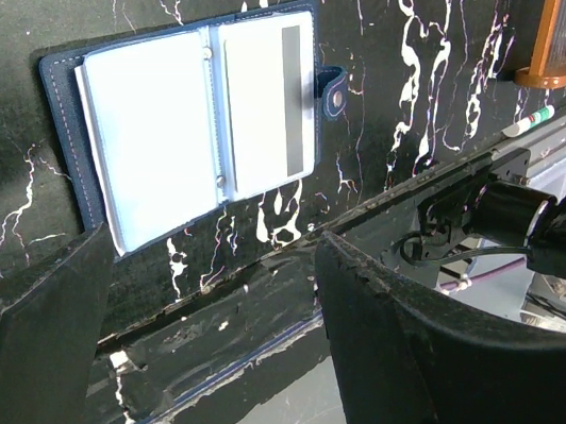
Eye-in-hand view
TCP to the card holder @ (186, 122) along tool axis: 85 mm
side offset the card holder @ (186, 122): left: 13 mm
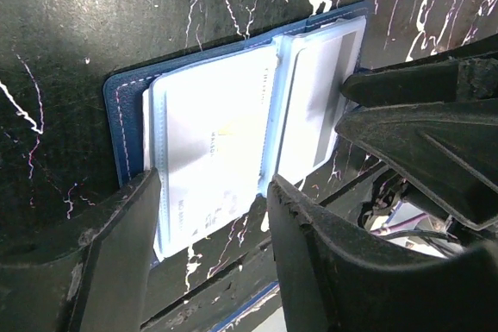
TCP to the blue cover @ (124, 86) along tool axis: 10 mm
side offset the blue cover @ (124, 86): left: 28 mm
